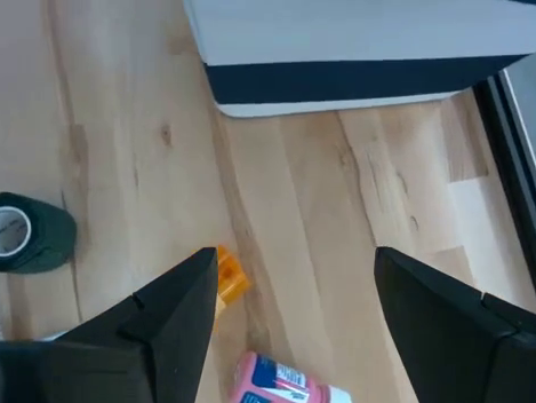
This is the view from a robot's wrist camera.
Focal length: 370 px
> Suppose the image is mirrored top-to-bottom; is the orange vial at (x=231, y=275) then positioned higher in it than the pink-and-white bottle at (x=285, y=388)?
no
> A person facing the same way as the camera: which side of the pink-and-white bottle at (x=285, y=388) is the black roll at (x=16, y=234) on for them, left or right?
left
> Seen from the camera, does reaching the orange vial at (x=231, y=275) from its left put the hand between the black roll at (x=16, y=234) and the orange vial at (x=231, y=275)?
yes
